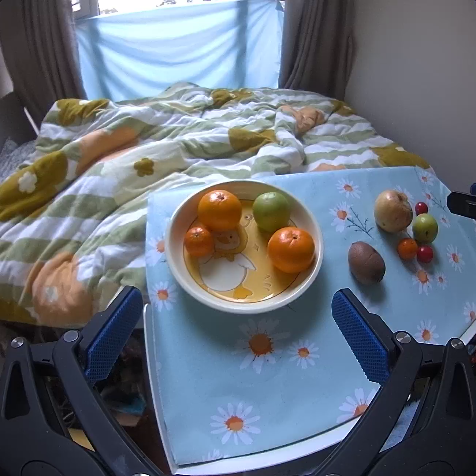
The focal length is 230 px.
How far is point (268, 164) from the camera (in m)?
0.579
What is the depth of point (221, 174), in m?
0.631
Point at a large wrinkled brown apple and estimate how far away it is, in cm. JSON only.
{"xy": [393, 212], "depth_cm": 28.6}
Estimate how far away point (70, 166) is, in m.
0.580
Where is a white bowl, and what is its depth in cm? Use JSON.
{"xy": [244, 189], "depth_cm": 33.8}
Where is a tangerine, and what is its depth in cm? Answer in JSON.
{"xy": [291, 246], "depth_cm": 24.6}
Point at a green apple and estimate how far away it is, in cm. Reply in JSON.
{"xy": [271, 210], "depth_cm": 28.3}
